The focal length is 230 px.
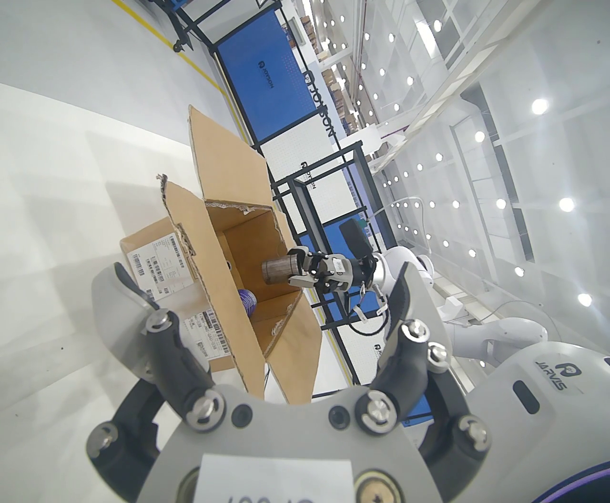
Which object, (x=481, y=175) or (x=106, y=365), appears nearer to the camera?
(x=106, y=365)

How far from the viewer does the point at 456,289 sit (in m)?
5.48

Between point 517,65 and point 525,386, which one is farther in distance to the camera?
point 517,65

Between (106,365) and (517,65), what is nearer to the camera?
(106,365)

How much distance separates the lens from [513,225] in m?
4.09

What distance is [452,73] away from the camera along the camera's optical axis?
351.9 cm

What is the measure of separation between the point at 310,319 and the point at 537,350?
1.496ft

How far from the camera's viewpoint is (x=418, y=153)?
18.027ft

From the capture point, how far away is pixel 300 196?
114.6 cm

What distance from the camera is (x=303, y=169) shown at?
3.447 ft

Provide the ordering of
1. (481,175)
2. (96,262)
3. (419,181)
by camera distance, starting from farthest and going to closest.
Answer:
1. (419,181)
2. (481,175)
3. (96,262)

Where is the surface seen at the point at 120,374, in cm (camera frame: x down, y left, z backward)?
(14.6, 21.1, -26.9)

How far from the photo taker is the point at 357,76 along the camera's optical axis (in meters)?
5.19

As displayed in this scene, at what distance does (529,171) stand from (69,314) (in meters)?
5.62

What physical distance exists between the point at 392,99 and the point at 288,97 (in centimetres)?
356.4

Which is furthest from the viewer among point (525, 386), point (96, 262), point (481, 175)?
point (481, 175)

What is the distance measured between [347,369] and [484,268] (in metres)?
4.00

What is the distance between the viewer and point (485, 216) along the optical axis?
4462mm

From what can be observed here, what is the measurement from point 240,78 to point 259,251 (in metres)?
3.55

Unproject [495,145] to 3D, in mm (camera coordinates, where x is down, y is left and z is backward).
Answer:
(-2026, -3759, -3956)

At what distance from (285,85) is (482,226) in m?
4.67

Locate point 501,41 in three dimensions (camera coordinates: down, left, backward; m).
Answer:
(-3.299, -3.228, -3.052)

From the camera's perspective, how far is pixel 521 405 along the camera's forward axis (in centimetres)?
34.2
